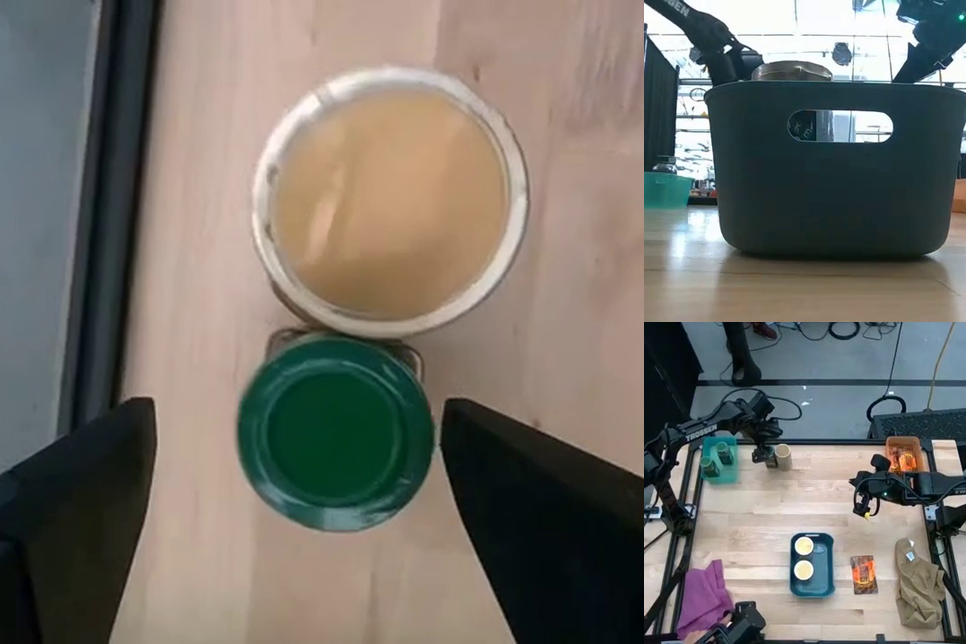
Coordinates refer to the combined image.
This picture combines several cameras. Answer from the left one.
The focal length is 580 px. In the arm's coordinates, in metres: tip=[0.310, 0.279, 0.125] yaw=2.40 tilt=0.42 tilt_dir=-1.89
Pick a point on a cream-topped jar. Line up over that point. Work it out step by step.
Cream-topped jar: at (392, 202)
Spot straight below the gripper: (311, 417)
Offset right in the picture ≈ 0.017 m
Offset up in the picture ≈ 0.045 m
Picture right, in the arm's axes = (cos(yaw), sin(yaw)) = (cos(2.40), sin(2.40)) = (-0.737, 0.675)
Picture up, in the arm's axes = (-sin(yaw), cos(yaw)) = (-0.675, -0.737)
Move = offset right * picture right + offset up * picture up = 0.017 * (-0.737, 0.675) + 0.045 * (-0.675, -0.737) = (-0.043, -0.022) m
Goal = tip + move = (0.310, 0.279) + (-0.043, -0.022) = (0.267, 0.257) m
Distance to move = sqrt((-0.043)^2 + (-0.022)^2) = 0.048 m
Already lined up (within 0.02 m)? 0.048 >= 0.02, so no
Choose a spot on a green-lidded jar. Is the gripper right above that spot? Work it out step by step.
Green-lidded jar: at (339, 435)
Spot straight below the gripper: (311, 417)
Offset right in the picture ≈ 0.005 m
Offset up in the picture ≈ -0.004 m
Picture right, in the arm's axes = (cos(yaw), sin(yaw)) = (cos(2.40), sin(2.40)) = (-0.737, 0.675)
Picture up, in the arm's axes = (-sin(yaw), cos(yaw)) = (-0.675, -0.737)
Move = offset right * picture right + offset up * picture up = 0.005 * (-0.737, 0.675) + (-0.004) * (-0.675, -0.737) = (-0.001, 0.006) m
Goal = tip + move = (0.310, 0.279) + (-0.001, 0.006) = (0.309, 0.285) m
Distance to move = sqrt((-0.001)^2 + 0.006^2) = 0.006 m
Lined up (within 0.02 m)? 0.006 < 0.02, so yes
